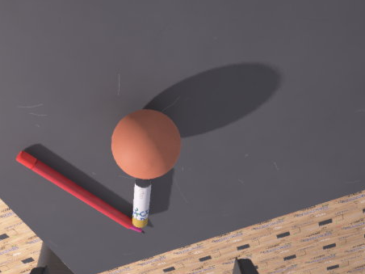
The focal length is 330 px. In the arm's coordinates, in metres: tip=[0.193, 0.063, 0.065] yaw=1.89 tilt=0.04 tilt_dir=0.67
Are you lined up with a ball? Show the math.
Ball: at (146, 144)
Going straight down, the gripper lands at: (135, 143)
Gap right in the image ≈ 0.006 m
Gap up in the image ≈ 0.000 m
Image right, in the arm's axes = (cos(yaw), sin(yaw)) = (cos(1.89), sin(1.89)) = (-0.314, 0.949)
Image up, in the arm's axes = (-sin(yaw), cos(yaw)) = (-0.949, -0.314)
Move = gap right × image right + gap up × image up = 0.006 × (-0.314, 0.949) + 0.000 × (-0.949, -0.314) = (-0.002, 0.006) m
New position = tip + move = (0.193, 0.063) + (-0.002, 0.006) = (0.191, 0.069) m
Distance to move = √((-0.002)² + 0.006²) = 0.006 m
Lined up (within 0.02 m)? 0.006 < 0.02, so yes
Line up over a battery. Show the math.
Battery: at (141, 202)
Going straight down, the gripper lands at: (135, 143)
Gap right in the image ≈ 0.003 m
Gap up in the image ≈ -0.083 m
Image right, in the arm's axes = (cos(yaw), sin(yaw)) = (cos(1.89), sin(1.89)) = (-0.314, 0.949)
Image up, in the arm's axes = (-sin(yaw), cos(yaw)) = (-0.949, -0.314)
Move = gap right × image right + gap up × image up = 0.003 × (-0.314, 0.949) + (-0.083) × (-0.949, -0.314) = (0.078, 0.029) m
New position = tip + move = (0.193, 0.063) + (0.078, 0.029) = (0.271, 0.092) m
Distance to move = √(0.078² + 0.029²) = 0.083 m
Already lined up (within 0.02 m)? 0.083 ≥ 0.02, so no
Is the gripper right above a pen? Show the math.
Pen: at (75, 190)
Going straight down, the gripper lands at: (135, 143)
Gap right in the image ≈ -0.054 m
Gap up in the image ≈ -0.071 m
Image right, in the arm's axes = (cos(yaw), sin(yaw)) = (cos(1.89), sin(1.89)) = (-0.314, 0.949)
Image up, in the arm's axes = (-sin(yaw), cos(yaw)) = (-0.949, -0.314)
Move = gap right × image right + gap up × image up = -0.054 × (-0.314, 0.949) + (-0.071) × (-0.949, -0.314) = (0.084, -0.029) m
New position = tip + move = (0.193, 0.063) + (0.084, -0.029) = (0.277, 0.034) m
Distance to move = √(0.084² + (-0.029)²) = 0.089 m
Lined up (within 0.02 m)? 0.089 ≥ 0.02, so no
